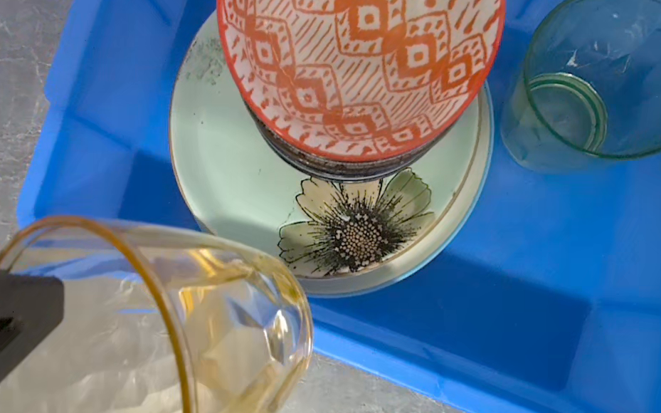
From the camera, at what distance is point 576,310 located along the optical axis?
0.33 metres

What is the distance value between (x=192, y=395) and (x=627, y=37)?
0.977 ft

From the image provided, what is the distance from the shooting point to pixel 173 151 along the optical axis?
0.31 metres

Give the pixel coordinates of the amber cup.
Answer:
(132, 379)

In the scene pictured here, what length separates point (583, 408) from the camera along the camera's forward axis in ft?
0.99

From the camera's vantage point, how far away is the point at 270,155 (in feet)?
1.05

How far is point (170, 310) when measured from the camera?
108 millimetres

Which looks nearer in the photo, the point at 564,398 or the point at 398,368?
the point at 398,368

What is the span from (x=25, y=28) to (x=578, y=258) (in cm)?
46.0

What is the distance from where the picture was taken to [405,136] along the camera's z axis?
8.46 inches

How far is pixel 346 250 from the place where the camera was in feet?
1.00

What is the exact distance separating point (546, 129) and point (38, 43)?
39.0cm

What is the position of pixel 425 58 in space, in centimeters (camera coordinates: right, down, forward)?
(4.3, -6.7, 24.4)

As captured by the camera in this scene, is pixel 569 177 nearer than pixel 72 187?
No

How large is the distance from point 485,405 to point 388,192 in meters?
0.13

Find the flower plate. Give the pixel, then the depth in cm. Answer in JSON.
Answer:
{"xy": [235, 161], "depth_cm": 32.1}

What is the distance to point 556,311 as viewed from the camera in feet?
1.10

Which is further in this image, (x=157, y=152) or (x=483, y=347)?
(x=157, y=152)

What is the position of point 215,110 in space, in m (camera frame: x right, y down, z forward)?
(-0.081, -0.062, 0.327)
